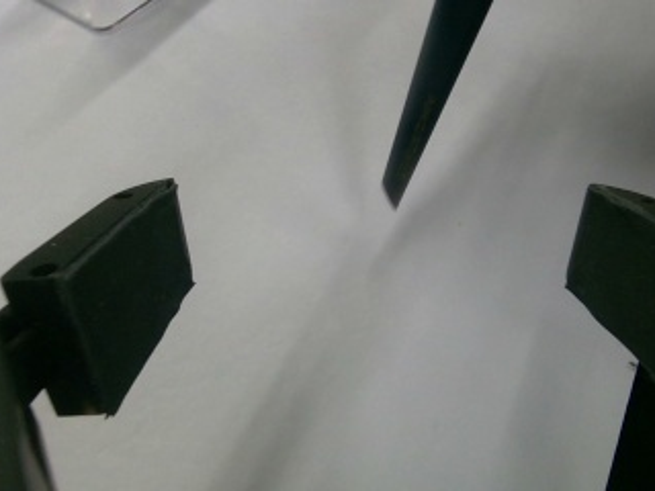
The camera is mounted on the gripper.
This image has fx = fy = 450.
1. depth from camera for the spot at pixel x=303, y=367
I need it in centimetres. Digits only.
16.3
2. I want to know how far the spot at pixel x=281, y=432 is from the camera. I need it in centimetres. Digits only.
15.2
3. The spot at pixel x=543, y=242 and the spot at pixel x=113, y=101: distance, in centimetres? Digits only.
21.0
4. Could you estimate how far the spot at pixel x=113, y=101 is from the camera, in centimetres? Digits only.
21.7
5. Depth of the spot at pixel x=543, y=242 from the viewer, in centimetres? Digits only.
19.1
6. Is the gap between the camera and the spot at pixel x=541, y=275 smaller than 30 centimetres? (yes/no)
Yes.
